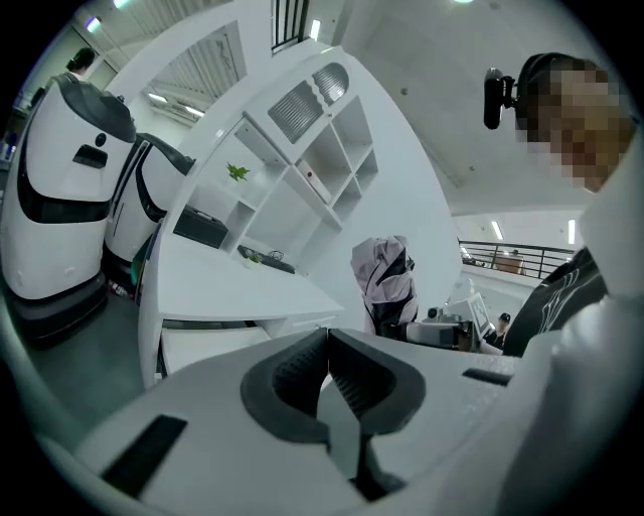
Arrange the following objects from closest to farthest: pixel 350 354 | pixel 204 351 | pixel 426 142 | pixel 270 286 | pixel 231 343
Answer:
pixel 350 354 → pixel 204 351 → pixel 231 343 → pixel 270 286 → pixel 426 142

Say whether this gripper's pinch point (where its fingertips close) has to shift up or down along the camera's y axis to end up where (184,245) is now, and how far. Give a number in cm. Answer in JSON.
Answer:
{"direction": "up", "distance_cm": 9.1}

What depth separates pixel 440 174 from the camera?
4.392 m

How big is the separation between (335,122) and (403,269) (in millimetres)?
1211

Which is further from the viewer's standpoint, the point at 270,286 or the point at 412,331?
the point at 270,286

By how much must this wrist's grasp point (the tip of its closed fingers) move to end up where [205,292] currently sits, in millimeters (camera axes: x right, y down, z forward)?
(-304, 39, 210)

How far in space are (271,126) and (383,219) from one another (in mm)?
1125

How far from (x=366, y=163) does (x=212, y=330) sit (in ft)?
4.745

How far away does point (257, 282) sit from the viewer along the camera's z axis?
0.579 metres

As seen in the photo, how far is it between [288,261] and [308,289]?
15.70 inches

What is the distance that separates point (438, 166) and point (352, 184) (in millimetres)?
5643

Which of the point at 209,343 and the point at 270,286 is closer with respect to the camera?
the point at 209,343

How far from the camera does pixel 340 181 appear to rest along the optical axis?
96.2 centimetres

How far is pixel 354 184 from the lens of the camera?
106.9cm

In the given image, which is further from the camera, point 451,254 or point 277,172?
point 451,254

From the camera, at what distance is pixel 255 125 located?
1.367 ft

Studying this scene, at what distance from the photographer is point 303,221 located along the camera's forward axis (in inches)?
48.38

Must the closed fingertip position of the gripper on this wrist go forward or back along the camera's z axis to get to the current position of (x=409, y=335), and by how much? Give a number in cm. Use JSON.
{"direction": "forward", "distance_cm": 5.2}

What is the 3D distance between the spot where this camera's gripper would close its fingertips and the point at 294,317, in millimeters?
488

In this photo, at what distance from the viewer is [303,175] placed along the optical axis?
0.690m

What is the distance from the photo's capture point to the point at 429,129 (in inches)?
125.09

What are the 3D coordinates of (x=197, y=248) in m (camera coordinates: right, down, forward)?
(-0.463, -0.028, 0.464)

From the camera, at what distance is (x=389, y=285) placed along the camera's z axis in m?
0.175

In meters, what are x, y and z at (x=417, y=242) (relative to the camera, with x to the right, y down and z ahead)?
(0.991, -0.147, 1.463)

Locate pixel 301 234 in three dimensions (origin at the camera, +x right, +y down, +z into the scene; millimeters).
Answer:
(-189, -185, 1264)

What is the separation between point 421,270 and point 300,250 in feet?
4.301

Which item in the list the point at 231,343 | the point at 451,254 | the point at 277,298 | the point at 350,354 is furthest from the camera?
the point at 451,254
